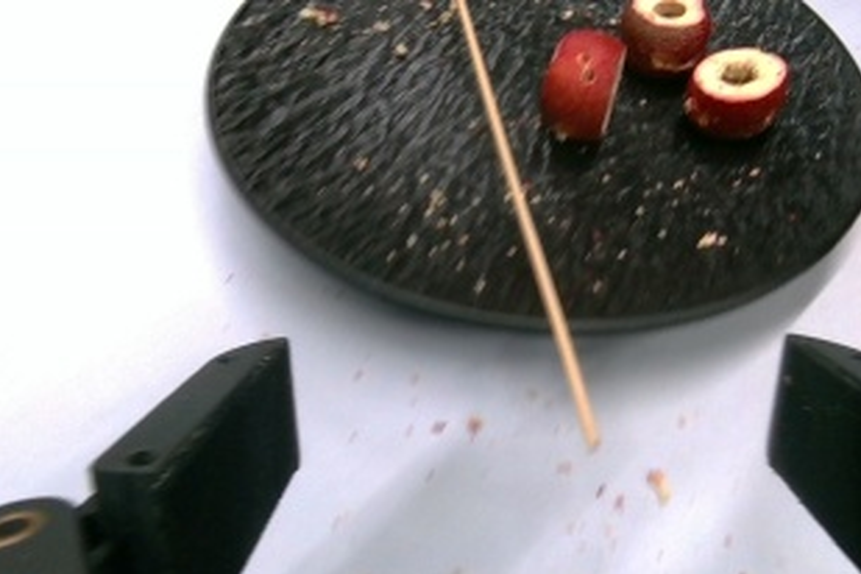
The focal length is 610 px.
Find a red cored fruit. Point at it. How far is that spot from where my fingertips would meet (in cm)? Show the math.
Where the fingertips would meet: pixel (522, 375), depth ~ 11.4 cm
Red cored fruit: pixel (583, 76), depth ~ 17.3 cm
Ahead = object depth - fingertip depth = 17.3 - 11.4 = 5.9 cm
Right of the fingertips ~ 2.3 cm
Down from the fingertips ~ -8.2 cm
Straight-line distance = sqrt(ahead**2 + right**2 + down**2) = sqrt(5.9**2 + 2.3**2 + (-8.2)**2) = 10.4 cm
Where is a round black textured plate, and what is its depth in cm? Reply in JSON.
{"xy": [686, 218], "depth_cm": 17.2}
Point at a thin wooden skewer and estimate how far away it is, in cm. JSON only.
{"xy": [555, 313], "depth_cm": 14.3}
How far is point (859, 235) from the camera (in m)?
0.190
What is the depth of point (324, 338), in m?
0.162
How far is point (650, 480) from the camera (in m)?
0.146
